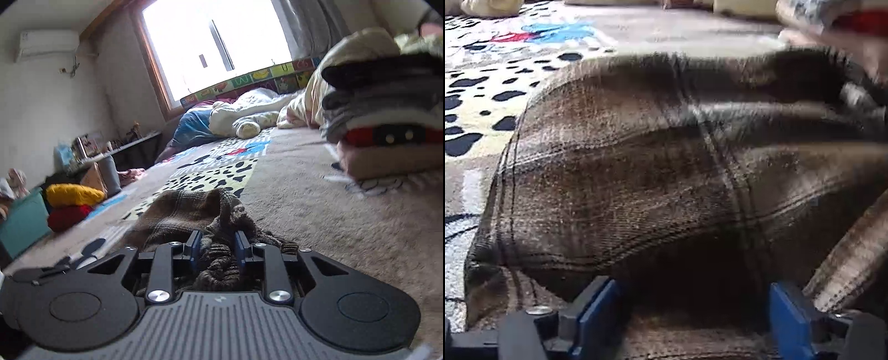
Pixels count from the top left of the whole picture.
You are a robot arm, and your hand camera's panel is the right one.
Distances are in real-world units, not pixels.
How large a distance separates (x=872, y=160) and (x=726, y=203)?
0.055 metres

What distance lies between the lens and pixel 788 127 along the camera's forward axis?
18.7cm

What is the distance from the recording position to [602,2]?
0.908m

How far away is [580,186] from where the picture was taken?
17.5cm

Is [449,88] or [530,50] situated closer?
[449,88]

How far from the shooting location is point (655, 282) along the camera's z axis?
14.7 cm

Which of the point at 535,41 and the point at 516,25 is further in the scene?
the point at 516,25

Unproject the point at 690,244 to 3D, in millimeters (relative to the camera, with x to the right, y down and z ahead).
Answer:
(8, 20, 152)

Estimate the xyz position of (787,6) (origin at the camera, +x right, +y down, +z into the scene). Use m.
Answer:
(0.138, -0.199, 0.534)

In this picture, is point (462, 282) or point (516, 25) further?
point (516, 25)

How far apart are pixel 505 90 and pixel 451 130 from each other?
0.313 ft

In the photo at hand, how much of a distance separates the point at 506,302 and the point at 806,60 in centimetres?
17.1

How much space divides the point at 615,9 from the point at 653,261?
2.528 ft

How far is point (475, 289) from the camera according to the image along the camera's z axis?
15.4 centimetres

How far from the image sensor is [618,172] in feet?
0.581

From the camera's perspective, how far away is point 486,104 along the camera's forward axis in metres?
0.380

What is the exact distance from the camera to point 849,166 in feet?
0.536
